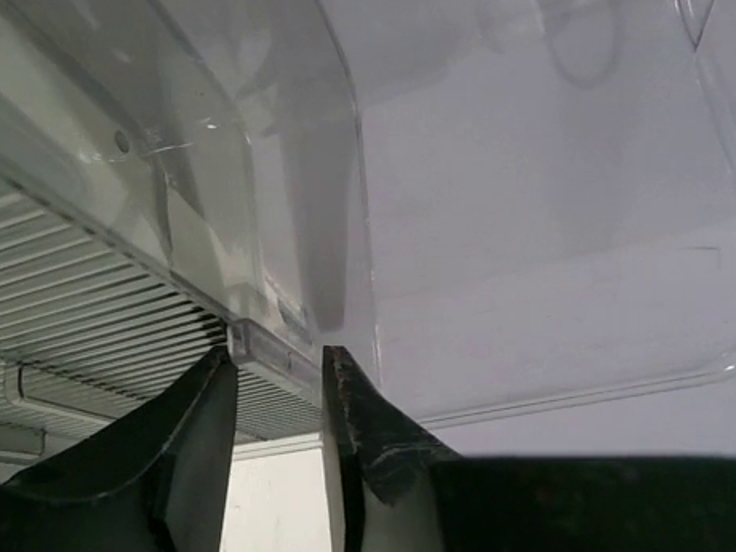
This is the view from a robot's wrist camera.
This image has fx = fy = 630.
[request] Work out how far point column 10, row 538 is from the camera's viewpoint.
[reply] 4.1 cm
[request] From the camera, how far is point column 101, row 452?
[reply] 7.9 cm
[request] Let me check the distance from point column 348, row 458 to point column 101, row 452.
[reply] 3.3 cm
[request] In this picture, how far from the camera is point column 656, row 7?
[reply] 30.6 cm
[request] Which is further into the scene, point column 295, row 375 or point column 348, row 458?
[reply] point column 295, row 375
